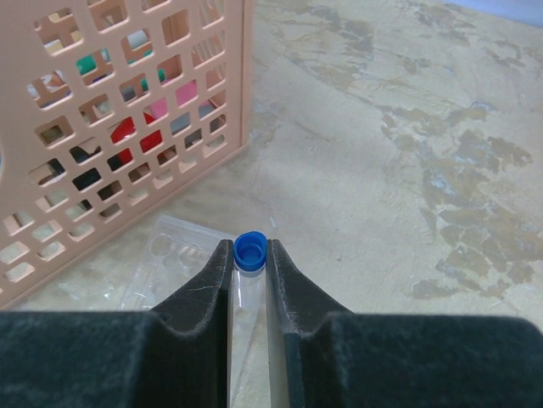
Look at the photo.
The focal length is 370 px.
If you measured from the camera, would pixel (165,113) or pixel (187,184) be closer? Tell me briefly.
Should be pixel (165,113).
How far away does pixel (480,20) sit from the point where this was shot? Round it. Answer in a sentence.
The camera is 40 cm from pixel (480,20).
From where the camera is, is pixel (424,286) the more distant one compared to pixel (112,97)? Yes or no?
Yes.
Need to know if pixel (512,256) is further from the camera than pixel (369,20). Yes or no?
No.
